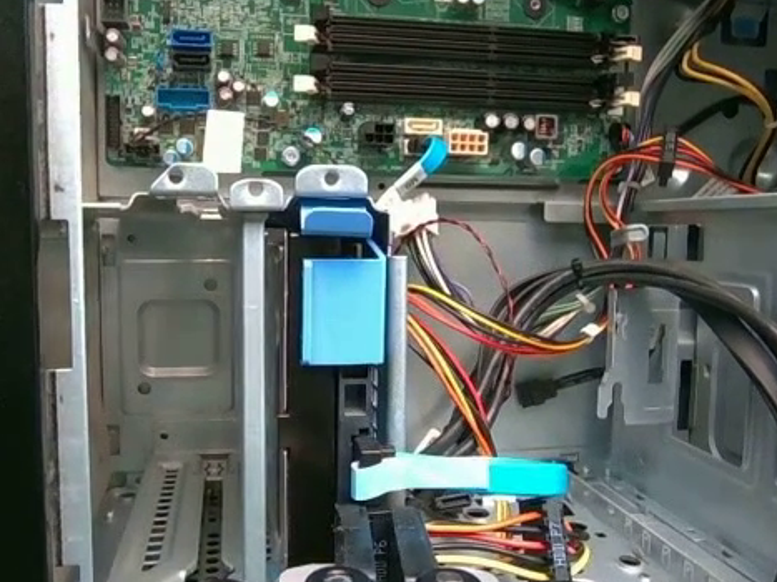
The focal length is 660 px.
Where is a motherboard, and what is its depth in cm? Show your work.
Pixel: (296, 20)
Edge pixels: (100, 29), (628, 29)
Span in the image = 628 - 100 = 528 px
Real span: about 24.2 cm
Depth = focal length * real span / span in the image = 660 * 24.2 / 528 = 30.2 cm
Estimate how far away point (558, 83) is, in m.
0.31
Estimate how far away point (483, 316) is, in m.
0.26
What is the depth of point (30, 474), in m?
0.14
